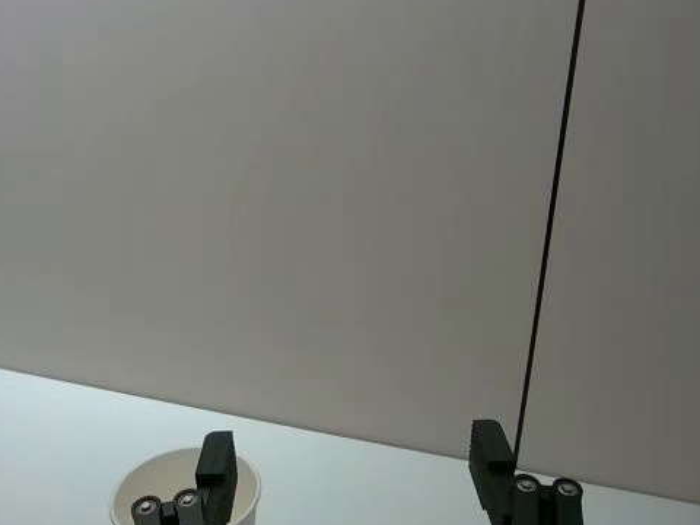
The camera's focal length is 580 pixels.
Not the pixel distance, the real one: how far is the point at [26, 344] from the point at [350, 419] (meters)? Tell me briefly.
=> Going straight from the point at [26, 344] to the point at [350, 419] covers 0.420 m.
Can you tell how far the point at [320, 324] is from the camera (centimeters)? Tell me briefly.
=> Measured from the camera, the point at [320, 324] is 60.3 cm away.
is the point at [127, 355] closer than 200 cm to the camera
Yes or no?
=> yes
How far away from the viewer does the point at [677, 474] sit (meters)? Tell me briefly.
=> The camera is separated from the point at [677, 474] by 0.545 m.
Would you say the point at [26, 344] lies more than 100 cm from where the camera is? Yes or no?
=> no
